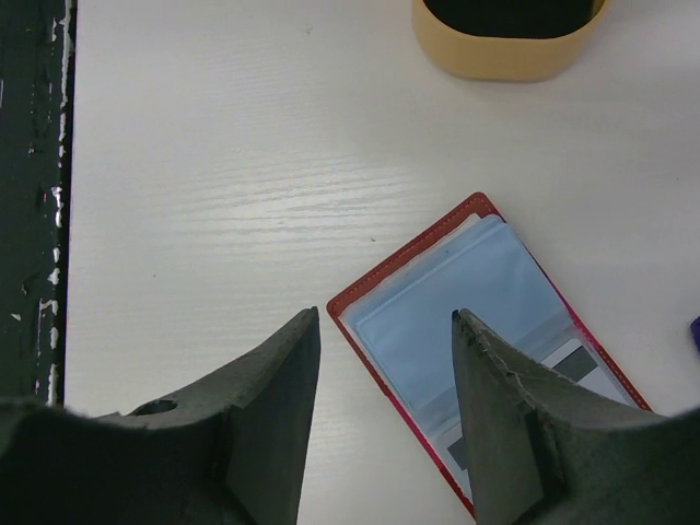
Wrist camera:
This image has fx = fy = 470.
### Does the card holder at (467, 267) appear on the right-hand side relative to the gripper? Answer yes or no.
yes

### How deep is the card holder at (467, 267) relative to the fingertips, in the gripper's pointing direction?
2.8 in

